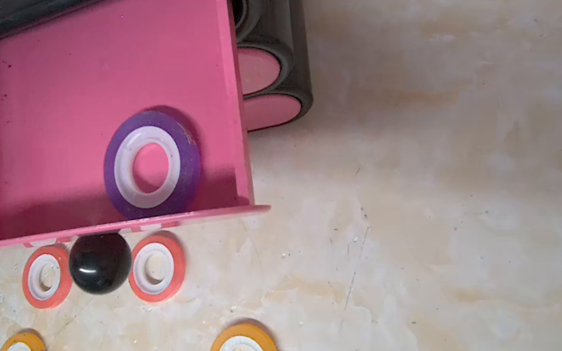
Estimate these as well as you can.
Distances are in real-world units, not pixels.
the point at [482, 98]–the point at [173, 330] distance - 28.3 centimetres.
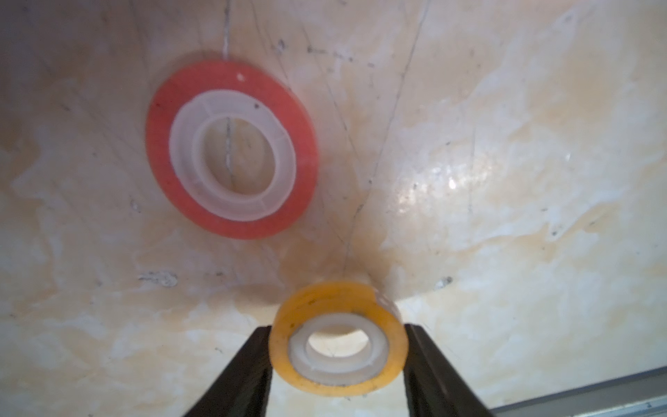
the point at [341, 90]–the point at [300, 99] distance - 1.3 centimetres.
